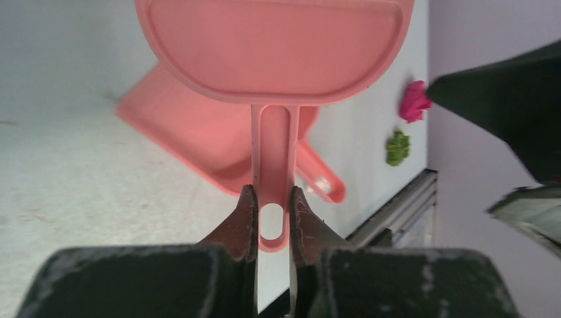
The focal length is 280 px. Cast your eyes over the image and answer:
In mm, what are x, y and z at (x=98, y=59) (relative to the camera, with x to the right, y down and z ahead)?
(-112, -61, 172)

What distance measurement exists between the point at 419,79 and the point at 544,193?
431 mm

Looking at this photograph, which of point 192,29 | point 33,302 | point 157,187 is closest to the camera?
point 33,302

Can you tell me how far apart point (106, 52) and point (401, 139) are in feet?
1.317

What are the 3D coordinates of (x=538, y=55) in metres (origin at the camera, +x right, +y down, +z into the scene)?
(0.139, -0.057, 0.153)

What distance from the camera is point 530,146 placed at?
0.176m

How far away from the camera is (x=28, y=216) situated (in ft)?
0.529

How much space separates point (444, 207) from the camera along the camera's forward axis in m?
0.615

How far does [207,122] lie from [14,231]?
0.437 feet

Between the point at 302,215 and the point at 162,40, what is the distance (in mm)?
90

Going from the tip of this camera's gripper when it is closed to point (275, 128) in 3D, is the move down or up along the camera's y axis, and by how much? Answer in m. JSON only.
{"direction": "up", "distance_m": 0.033}

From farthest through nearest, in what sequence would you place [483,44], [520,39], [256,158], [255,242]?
[483,44], [520,39], [256,158], [255,242]

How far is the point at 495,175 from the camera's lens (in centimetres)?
52.4

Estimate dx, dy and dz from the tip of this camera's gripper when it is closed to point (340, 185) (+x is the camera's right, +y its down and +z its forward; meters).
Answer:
(0.063, 0.008, 0.148)

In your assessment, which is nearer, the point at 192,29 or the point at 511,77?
the point at 192,29

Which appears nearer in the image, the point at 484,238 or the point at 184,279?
the point at 184,279

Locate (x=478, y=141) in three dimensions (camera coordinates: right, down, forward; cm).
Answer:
(36.6, -3.5, 52.4)

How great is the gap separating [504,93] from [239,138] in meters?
0.189

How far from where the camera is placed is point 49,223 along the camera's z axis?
16.8cm

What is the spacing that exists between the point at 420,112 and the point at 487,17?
0.631 ft

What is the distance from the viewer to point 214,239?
8.4cm

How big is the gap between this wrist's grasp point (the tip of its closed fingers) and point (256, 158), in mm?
24

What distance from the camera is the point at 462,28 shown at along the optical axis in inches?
18.86

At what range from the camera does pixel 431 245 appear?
649 millimetres

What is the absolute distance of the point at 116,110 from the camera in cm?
18.3

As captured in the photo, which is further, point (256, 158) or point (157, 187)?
point (157, 187)

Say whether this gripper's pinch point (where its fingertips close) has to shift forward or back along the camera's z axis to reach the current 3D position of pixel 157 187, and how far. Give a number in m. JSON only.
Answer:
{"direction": "forward", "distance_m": 0.059}
